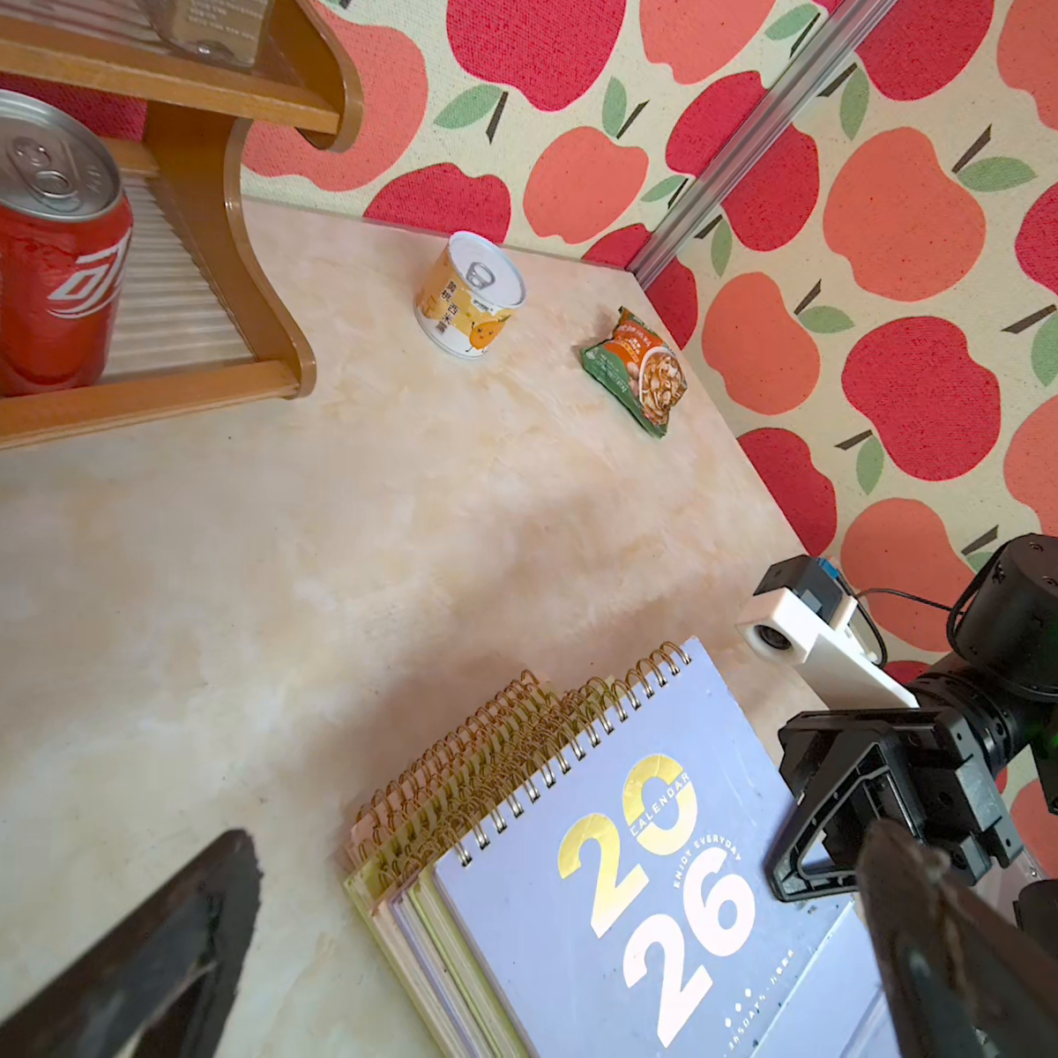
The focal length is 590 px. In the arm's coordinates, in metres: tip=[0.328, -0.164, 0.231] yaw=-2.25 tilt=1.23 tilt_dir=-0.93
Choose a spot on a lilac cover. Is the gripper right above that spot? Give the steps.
Lilac cover: at (630, 878)
Where the gripper would land: (234, 961)
Offset right in the image ≈ 0.125 m
Offset up in the image ≈ 0.025 m
Image right, in the arm's axes = (cos(yaw), sin(yaw)) = (cos(-2.25), sin(-2.25)) = (-0.628, -0.778)
Image up, in the arm's axes = (-sin(yaw), cos(yaw)) = (0.778, -0.628)
Move = offset right · image right + offset up · image up = 0.125 · (-0.628, -0.778) + 0.025 · (0.778, -0.628) = (-0.059, -0.113) m
New position = tip + move = (0.328, -0.164) + (-0.059, -0.113) = (0.269, -0.277) m
Length of the move = √((-0.059)² + (-0.113)²) = 0.127 m
Lined up (within 0.02 m)? 0.127 ≥ 0.02, so no
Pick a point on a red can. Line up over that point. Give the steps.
Red can: at (14, 249)
Where the gripper would land: (234, 961)
Offset right in the image ≈ -0.157 m
Offset up in the image ≈ 0.186 m
Image right, in the arm's axes = (cos(yaw), sin(yaw)) = (cos(-2.25), sin(-2.25)) = (-0.628, -0.778)
Image up, in the arm's axes = (-sin(yaw), cos(yaw)) = (0.778, -0.628)
Move = offset right · image right + offset up · image up = -0.157 · (-0.628, -0.778) + 0.186 · (0.778, -0.628) = (0.243, 0.005) m
New position = tip + move = (0.328, -0.164) + (0.243, 0.005) = (0.571, -0.159) m
Length of the move = √(0.243² + 0.005²) = 0.243 m
Already lined up (within 0.02 m)? 0.243 ≥ 0.02, so no
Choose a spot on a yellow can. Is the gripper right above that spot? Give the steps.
Yellow can: at (469, 294)
Where the gripper would land: (234, 961)
Offset right in the image ≈ 0.037 m
Offset up in the image ≈ 0.400 m
Image right, in the arm's axes = (cos(yaw), sin(yaw)) = (cos(-2.25), sin(-2.25)) = (-0.628, -0.778)
Image up, in the arm's axes = (-sin(yaw), cos(yaw)) = (0.778, -0.628)
Move = offset right · image right + offset up · image up = 0.037 · (-0.628, -0.778) + 0.400 · (0.778, -0.628) = (0.288, -0.280) m
New position = tip + move = (0.328, -0.164) + (0.288, -0.280) = (0.616, -0.444) m
Length of the move = √(0.288² + (-0.280)²) = 0.402 m
Lined up (within 0.02 m)? 0.402 ≥ 0.02, so no
